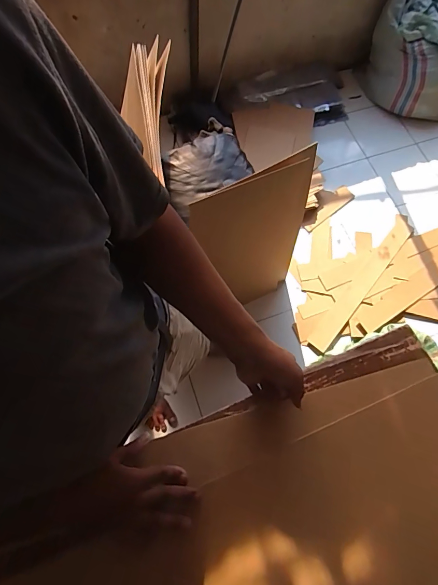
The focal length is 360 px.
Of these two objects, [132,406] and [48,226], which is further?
[132,406]

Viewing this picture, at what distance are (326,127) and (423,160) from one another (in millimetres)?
554

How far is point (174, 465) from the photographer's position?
1.909ft

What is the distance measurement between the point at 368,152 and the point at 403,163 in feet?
0.884

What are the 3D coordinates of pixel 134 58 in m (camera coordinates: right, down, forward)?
(-0.273, -0.752, 1.055)

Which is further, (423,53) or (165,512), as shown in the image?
(423,53)

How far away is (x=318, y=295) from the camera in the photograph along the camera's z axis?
5.402 feet

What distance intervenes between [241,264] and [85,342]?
1.042 m

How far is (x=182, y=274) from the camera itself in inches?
18.03

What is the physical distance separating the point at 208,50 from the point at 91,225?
1788mm

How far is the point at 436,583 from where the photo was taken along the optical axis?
0.564 meters

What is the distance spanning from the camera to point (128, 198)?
297 millimetres

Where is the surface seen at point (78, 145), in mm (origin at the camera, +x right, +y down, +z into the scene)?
(-89, -94, 214)

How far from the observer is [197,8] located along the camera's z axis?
4.829 ft

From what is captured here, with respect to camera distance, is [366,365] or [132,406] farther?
[366,365]

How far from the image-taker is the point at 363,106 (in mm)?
2051

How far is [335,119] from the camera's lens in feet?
6.391

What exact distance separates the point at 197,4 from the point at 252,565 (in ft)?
6.212

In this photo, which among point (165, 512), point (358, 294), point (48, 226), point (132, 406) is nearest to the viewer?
point (48, 226)

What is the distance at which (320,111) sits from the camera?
1.884 meters

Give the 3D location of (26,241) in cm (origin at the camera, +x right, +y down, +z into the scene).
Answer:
(-10.8, -3.0, 19.5)

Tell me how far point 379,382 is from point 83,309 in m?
0.543

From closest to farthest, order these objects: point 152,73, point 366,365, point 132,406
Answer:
point 132,406 → point 366,365 → point 152,73
